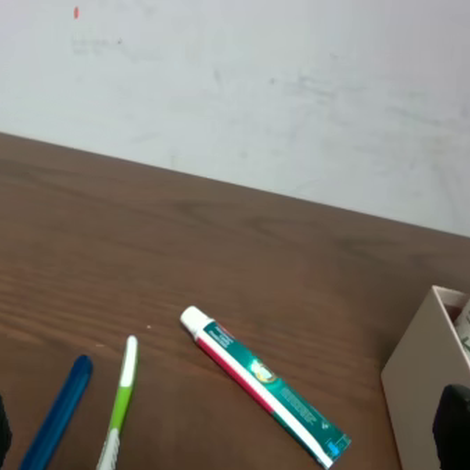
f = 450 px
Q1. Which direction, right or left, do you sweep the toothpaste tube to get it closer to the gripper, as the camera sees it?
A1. left

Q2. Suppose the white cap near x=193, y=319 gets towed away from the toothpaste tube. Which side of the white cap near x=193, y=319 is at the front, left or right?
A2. left

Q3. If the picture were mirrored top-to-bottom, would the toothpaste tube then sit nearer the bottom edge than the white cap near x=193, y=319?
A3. no

